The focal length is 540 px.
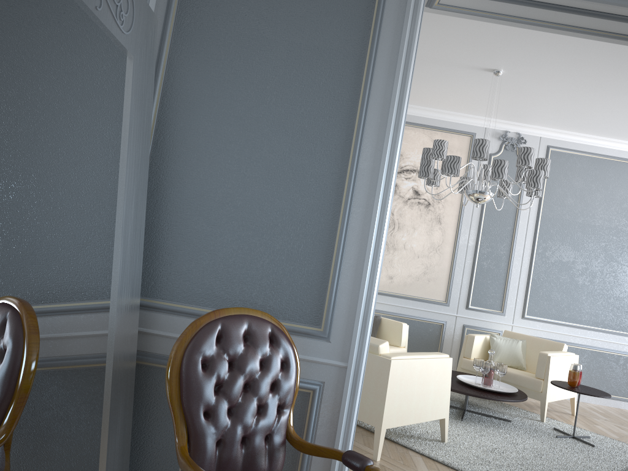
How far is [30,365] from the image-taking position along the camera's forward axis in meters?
1.22

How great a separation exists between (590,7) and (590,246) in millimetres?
4124

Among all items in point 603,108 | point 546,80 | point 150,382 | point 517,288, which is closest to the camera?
point 150,382

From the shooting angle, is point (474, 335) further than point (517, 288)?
No

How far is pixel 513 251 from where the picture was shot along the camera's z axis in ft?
18.6

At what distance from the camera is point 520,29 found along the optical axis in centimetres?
362

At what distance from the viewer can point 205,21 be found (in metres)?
2.08

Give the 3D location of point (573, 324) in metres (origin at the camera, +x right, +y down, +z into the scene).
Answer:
(2.69, 1.02, 5.64)

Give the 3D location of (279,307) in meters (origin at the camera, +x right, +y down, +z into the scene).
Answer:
(-0.13, 0.30, 2.02)

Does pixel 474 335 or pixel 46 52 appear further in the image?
pixel 474 335

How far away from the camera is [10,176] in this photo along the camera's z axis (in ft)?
3.61

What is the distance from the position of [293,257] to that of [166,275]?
1.57 ft

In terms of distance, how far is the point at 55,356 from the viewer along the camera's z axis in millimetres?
1337

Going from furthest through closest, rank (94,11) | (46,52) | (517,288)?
(517,288)
(94,11)
(46,52)

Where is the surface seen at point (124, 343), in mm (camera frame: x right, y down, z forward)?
(-625, 386, 1791)

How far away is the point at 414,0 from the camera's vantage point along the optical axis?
6.88ft

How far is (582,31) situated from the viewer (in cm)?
233

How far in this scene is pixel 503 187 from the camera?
4613 millimetres

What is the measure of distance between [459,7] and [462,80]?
8.29 ft

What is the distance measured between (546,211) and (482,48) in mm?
2371

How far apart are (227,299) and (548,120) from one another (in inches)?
178

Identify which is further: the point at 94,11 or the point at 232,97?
the point at 232,97

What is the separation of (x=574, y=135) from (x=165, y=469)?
17.4 feet
